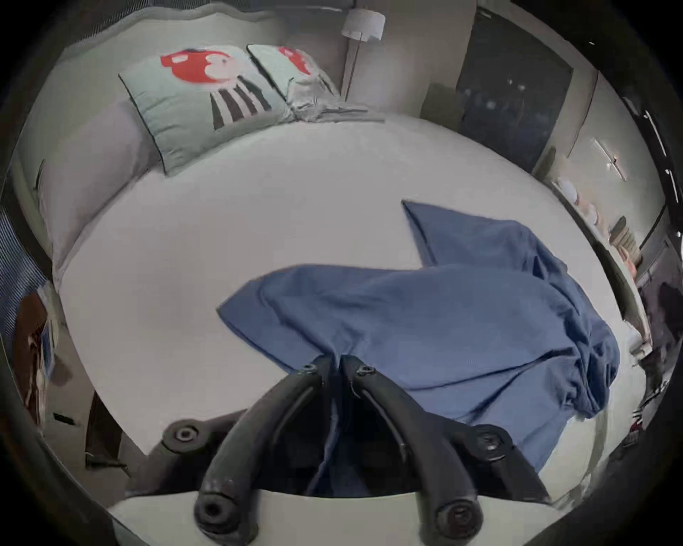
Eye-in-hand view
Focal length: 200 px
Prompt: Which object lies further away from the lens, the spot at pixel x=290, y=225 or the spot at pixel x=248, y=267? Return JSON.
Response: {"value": "spot at pixel x=290, y=225"}

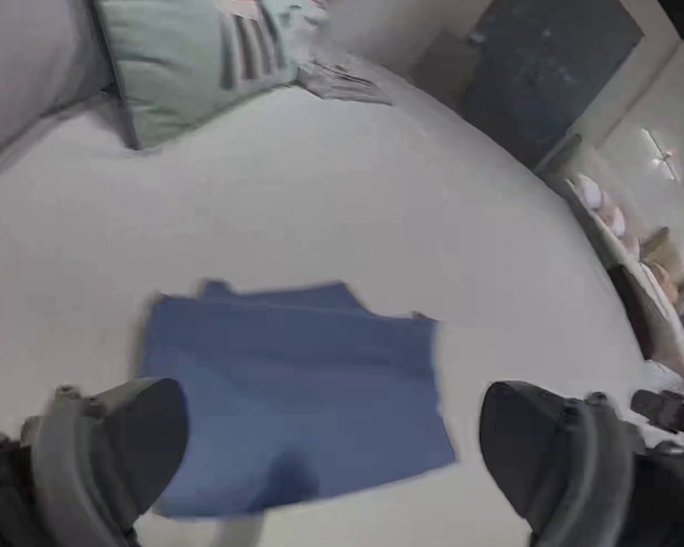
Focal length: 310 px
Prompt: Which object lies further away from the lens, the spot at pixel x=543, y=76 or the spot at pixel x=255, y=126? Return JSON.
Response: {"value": "spot at pixel x=543, y=76"}

